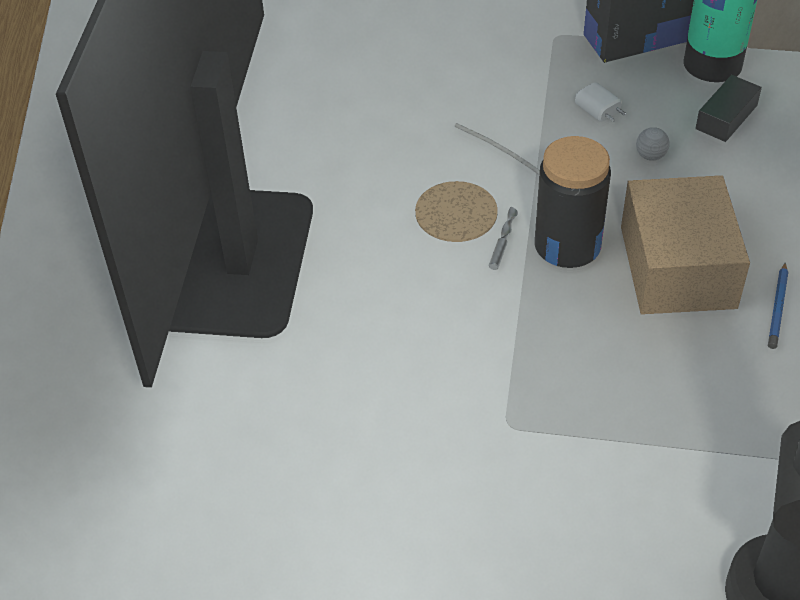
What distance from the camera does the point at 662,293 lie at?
1.365 metres

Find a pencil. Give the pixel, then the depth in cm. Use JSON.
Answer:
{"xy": [778, 307], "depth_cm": 137.9}

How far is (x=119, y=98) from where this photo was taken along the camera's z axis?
103.0cm

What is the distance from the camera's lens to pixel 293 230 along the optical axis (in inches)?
58.17

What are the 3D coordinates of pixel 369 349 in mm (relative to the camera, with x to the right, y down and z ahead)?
(-33, 53, 1371)

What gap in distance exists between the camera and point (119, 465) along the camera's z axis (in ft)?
4.208

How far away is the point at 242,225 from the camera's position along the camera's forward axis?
4.541ft

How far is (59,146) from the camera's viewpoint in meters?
1.599

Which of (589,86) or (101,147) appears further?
(589,86)

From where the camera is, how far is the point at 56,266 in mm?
1465

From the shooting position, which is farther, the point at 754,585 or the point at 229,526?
the point at 229,526

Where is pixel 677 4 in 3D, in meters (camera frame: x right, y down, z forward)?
(0.357, -0.380, 1.641)

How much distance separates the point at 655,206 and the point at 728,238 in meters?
0.087

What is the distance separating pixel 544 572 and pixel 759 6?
1725mm

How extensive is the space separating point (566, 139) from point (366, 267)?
268mm

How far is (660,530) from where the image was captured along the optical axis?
1216 mm

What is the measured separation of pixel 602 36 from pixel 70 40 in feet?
2.355

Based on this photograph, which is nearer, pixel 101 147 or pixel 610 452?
pixel 101 147
